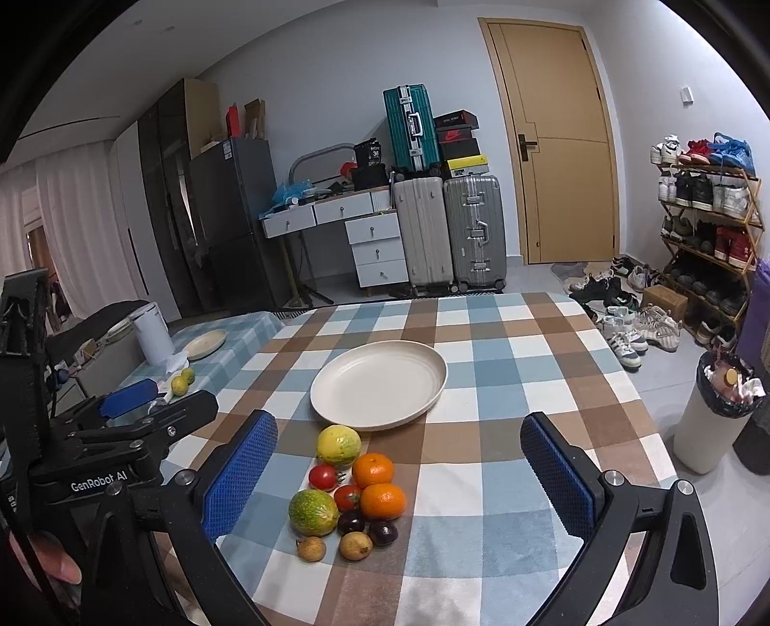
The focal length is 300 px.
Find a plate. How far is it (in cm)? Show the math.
Location: (378, 385)
Opposite edges: (311, 402), (447, 369)
Span in the image = √((447 − 311)² + (402 − 369)²) = 140 px
True span ≈ 19.6 cm
Distance = focal length × true span ÷ span in the image = 300 × 19.6 ÷ 140 = 42.0 cm
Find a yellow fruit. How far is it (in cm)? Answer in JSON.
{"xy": [180, 385], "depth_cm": 64.9}
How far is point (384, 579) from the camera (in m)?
0.186
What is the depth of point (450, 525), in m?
0.226
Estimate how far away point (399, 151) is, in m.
1.595
